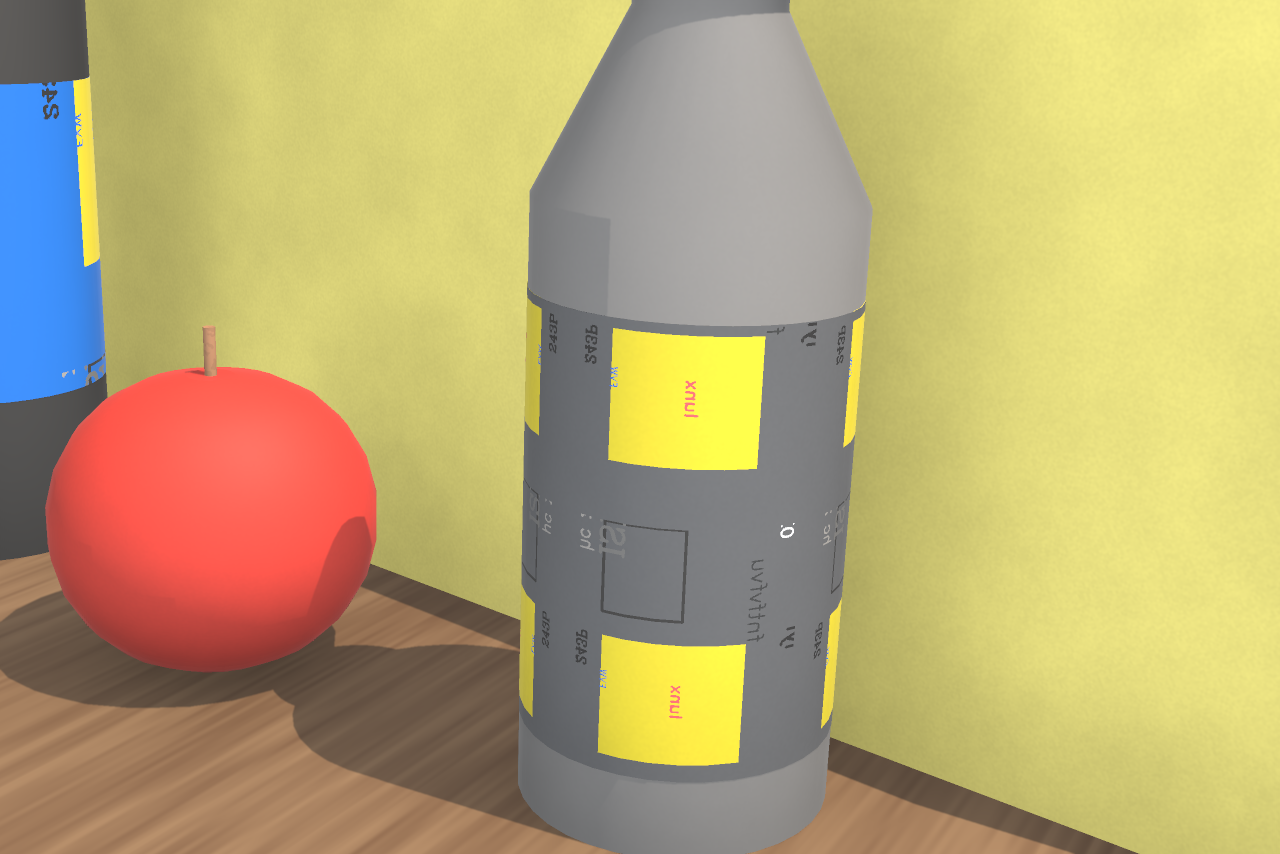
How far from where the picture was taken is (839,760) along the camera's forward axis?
310 mm

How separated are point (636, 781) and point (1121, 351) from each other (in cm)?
10.9

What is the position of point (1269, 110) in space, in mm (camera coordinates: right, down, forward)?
(96, -48, 243)

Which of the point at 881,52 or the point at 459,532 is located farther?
the point at 459,532

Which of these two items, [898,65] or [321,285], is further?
[321,285]

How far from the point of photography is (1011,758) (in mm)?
294

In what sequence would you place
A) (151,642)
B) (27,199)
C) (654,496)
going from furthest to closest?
(27,199) > (151,642) > (654,496)

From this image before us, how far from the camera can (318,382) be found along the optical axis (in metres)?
0.40

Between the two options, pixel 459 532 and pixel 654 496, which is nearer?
pixel 654 496

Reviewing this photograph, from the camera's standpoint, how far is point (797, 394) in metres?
0.26

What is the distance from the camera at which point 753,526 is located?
0.846ft

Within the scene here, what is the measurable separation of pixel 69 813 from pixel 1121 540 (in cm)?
18.9

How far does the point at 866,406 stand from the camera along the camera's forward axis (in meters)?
0.30

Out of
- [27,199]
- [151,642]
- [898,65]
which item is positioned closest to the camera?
[898,65]

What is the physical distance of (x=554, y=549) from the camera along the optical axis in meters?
0.27

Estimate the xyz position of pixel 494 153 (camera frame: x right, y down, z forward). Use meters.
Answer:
(-0.032, -0.059, 0.346)

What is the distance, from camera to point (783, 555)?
262 mm

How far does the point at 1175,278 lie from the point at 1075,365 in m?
0.02

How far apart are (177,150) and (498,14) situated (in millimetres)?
121

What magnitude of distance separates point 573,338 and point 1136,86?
0.10m

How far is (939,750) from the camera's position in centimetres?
30.4

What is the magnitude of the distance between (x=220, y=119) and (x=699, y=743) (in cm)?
22.1

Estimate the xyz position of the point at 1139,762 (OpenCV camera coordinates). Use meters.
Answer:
(0.087, 0.059, 0.278)
